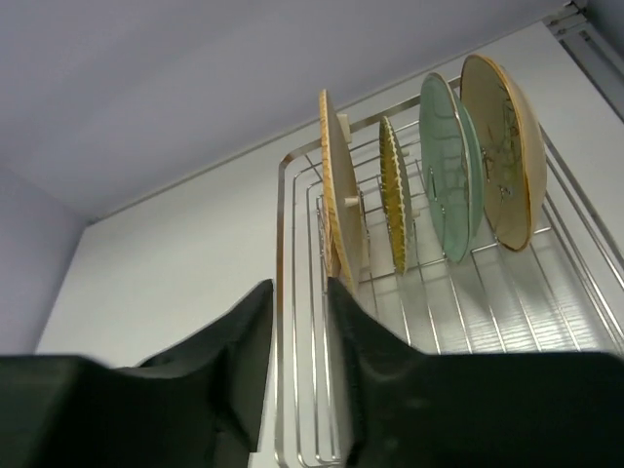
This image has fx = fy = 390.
1. Distance of the rack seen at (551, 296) from the gripper fingertips, in cm? Answer in a sentence.
The straight-line distance between the gripper tips and the rack is 35.0 cm.
